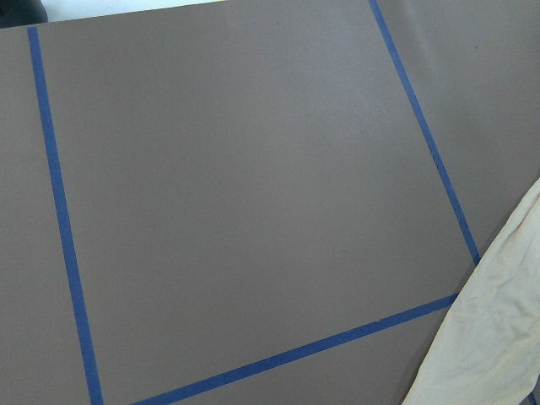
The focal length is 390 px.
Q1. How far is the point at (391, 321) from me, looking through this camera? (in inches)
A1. around 15.6 inches

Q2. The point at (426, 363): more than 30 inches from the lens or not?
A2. no

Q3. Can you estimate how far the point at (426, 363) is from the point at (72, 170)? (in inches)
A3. around 15.6 inches

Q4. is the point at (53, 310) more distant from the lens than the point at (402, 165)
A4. no

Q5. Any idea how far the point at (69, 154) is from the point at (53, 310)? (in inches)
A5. around 5.8 inches

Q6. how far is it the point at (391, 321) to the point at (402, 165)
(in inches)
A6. around 6.7 inches

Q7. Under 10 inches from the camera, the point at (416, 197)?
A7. no

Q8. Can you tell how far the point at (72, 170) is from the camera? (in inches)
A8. around 15.1 inches

